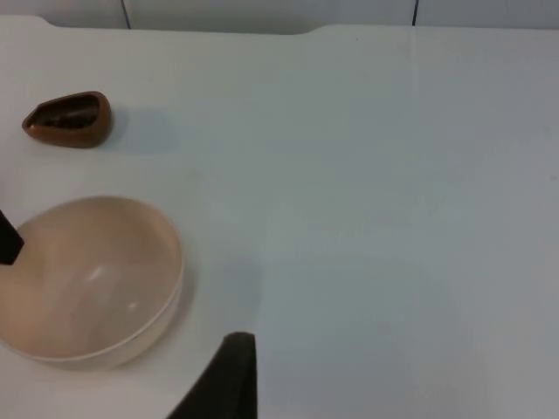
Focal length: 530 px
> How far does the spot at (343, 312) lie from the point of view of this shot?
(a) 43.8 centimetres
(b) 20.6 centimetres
(a)
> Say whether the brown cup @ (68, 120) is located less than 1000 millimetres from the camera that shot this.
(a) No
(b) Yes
(b)
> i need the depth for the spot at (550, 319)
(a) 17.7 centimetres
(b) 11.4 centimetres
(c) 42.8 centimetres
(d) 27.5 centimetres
(c)
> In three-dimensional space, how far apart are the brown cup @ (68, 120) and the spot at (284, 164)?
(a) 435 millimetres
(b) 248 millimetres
(b)
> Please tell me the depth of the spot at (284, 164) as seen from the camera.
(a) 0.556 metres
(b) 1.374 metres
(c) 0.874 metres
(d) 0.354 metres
(a)
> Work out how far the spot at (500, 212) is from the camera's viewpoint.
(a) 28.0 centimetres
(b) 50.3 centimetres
(b)
